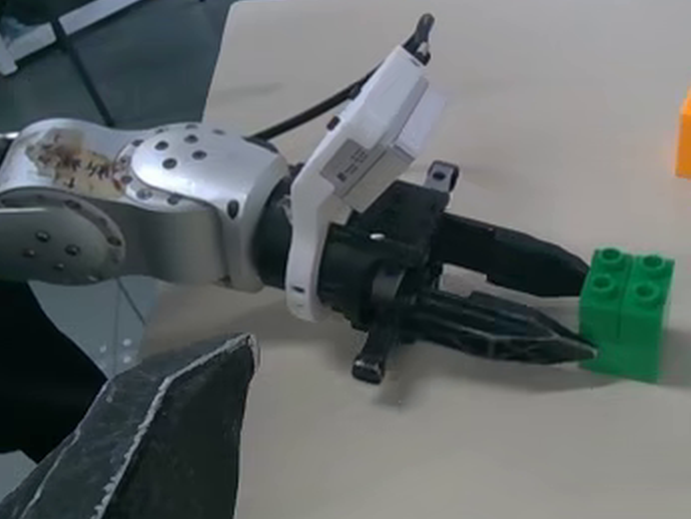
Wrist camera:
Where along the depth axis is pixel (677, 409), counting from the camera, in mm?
It's about 275 mm away.
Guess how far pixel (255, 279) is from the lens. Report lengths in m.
Roughly 0.327 m from the viewpoint.
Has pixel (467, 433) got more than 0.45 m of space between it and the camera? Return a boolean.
false
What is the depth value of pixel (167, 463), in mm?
Looks like 74 mm.
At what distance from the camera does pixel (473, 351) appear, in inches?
11.9 in, roughly.
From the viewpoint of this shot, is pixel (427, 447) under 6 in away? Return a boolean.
false
